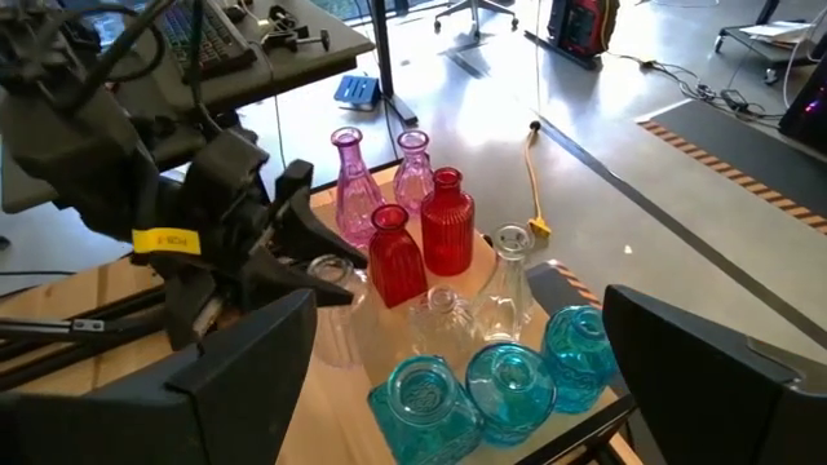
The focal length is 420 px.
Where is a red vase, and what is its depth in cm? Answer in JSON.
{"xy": [446, 204], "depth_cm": 42.9}
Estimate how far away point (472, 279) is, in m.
0.488
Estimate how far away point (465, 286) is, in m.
0.481
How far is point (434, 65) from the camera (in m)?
3.089
